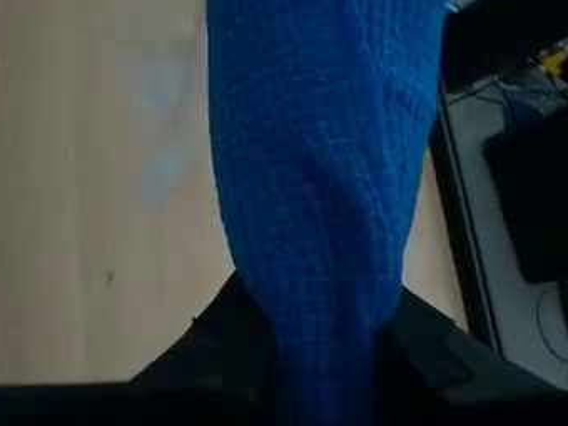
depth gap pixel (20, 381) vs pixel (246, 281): 16.3 centimetres
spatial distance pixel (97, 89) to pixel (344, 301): 27.4 centimetres
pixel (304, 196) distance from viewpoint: 8.8 centimetres
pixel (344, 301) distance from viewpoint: 8.2 centimetres
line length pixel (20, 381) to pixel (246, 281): 21.3 centimetres
